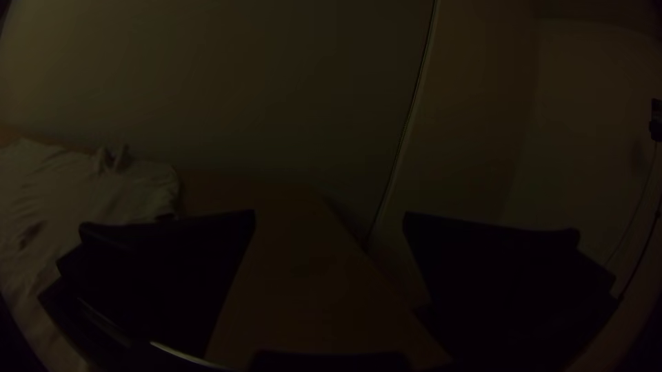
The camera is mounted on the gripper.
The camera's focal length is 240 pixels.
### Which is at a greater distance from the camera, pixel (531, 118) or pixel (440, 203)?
pixel (531, 118)

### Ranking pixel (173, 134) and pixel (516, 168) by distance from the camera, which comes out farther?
pixel (516, 168)

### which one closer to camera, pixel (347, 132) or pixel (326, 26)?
pixel (326, 26)

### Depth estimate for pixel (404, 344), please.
0.185 m

